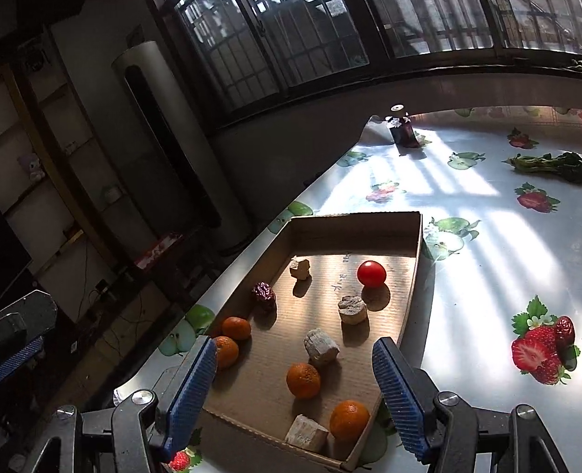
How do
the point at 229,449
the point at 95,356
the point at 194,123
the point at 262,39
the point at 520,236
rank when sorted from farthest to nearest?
the point at 194,123 > the point at 262,39 > the point at 95,356 > the point at 520,236 > the point at 229,449

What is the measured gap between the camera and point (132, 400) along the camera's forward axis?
0.066 m

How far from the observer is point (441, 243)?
32.3 cm

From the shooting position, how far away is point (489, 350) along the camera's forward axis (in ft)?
0.624

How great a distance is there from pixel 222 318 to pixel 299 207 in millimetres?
258

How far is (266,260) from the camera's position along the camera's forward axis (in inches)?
15.61

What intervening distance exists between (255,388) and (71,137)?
1.989 metres

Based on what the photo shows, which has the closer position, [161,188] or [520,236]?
[520,236]

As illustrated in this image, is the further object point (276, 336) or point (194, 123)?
point (194, 123)

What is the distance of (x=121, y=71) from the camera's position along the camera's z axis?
1419mm

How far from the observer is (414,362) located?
0.216m

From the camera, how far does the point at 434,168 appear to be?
1.600ft

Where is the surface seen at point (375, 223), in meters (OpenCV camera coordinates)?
(0.112, -0.018, 0.369)

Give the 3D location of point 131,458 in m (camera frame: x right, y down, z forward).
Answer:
(-0.038, 0.051, 0.044)

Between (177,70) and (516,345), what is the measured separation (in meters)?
2.289

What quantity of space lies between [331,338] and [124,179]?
192.1 cm

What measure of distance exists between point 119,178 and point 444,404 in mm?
2066

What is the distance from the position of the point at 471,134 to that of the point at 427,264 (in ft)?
1.497

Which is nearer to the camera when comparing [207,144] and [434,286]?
[434,286]

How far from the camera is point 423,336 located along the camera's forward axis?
23.5 cm

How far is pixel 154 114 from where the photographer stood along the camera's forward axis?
1.600 meters

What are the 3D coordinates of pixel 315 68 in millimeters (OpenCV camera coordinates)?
(144, -1040, 1539)

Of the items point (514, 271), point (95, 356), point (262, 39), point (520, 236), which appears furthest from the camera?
point (262, 39)
